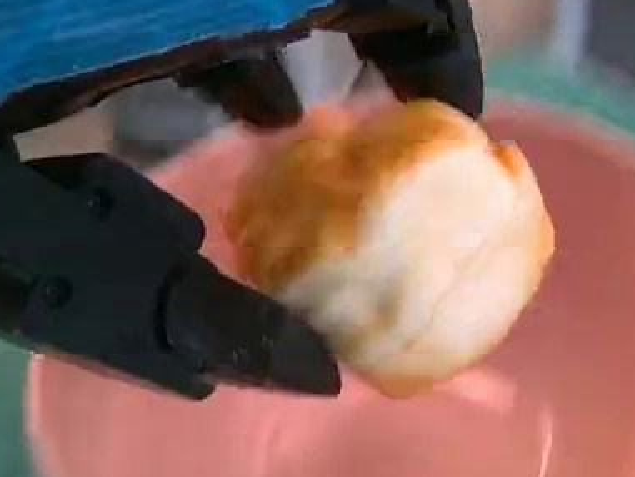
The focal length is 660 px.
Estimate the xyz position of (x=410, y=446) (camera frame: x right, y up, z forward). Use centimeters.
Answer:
(3.4, -7.4, 23.8)

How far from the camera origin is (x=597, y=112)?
41.3 cm

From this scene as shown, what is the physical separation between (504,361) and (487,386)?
1.2 cm

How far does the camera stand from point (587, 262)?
0.789 feet

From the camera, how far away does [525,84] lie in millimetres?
450

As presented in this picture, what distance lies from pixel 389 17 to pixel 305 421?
0.166 metres

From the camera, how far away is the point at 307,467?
0.236 meters

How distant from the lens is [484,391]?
25.0 cm

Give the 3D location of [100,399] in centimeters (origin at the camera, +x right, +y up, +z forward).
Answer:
(-6.4, -4.8, 20.1)

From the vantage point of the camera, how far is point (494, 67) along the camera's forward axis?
0.476m

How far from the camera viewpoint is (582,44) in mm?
987

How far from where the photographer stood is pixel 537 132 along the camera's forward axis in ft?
0.816
